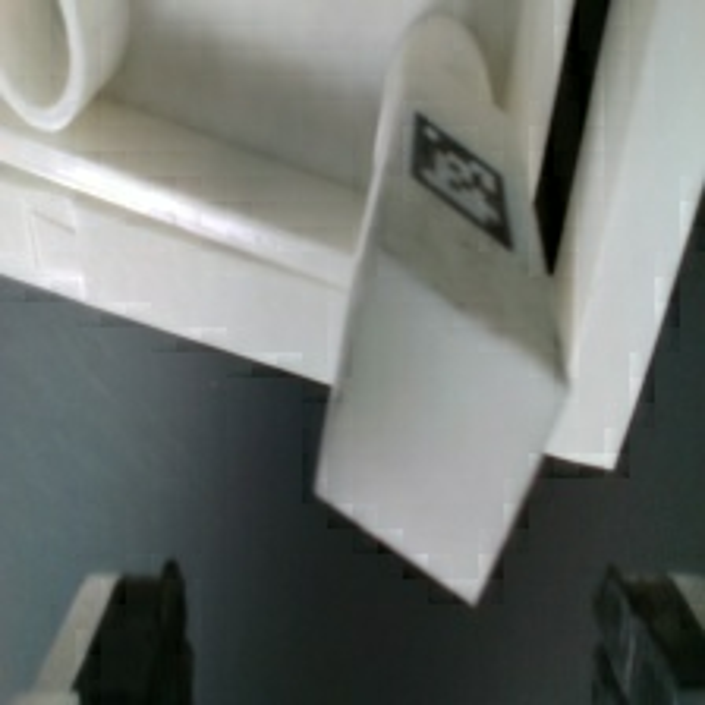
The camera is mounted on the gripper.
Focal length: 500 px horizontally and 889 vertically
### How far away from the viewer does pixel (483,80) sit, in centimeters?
around 13.3 cm

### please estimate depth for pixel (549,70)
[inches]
around 4.9 in

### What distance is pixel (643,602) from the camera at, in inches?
around 3.0 in

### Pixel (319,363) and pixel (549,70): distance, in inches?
around 3.1 in

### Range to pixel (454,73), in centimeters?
around 12.8 cm

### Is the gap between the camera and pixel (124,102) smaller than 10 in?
yes

